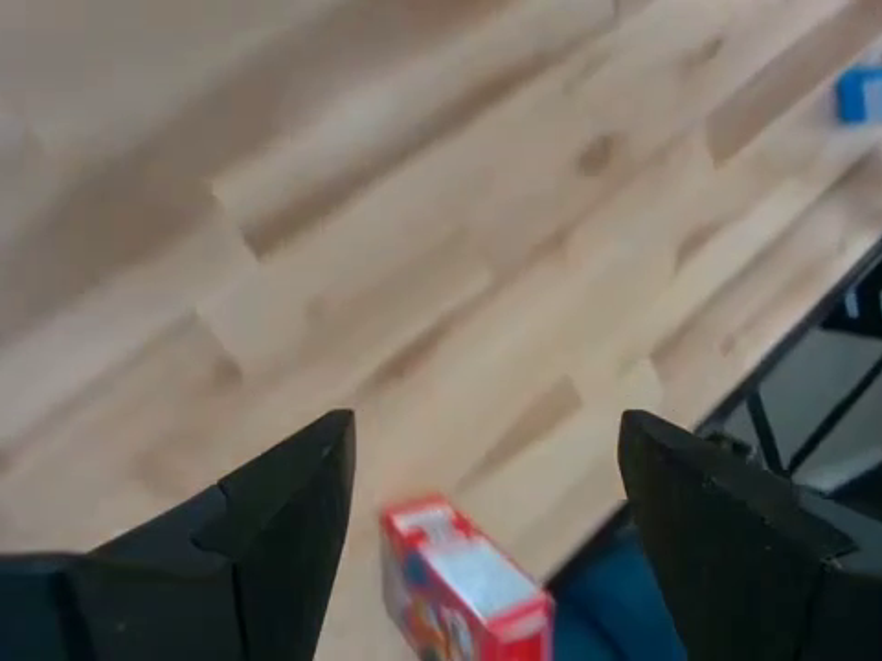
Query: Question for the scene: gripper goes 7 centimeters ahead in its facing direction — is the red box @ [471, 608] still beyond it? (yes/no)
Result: yes
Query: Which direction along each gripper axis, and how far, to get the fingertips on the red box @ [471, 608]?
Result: right by 0.4 centimeters, down by 16.2 centimeters, forward by 12.3 centimeters
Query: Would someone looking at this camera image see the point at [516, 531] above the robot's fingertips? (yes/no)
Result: no
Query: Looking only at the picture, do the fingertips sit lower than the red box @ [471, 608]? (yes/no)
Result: no
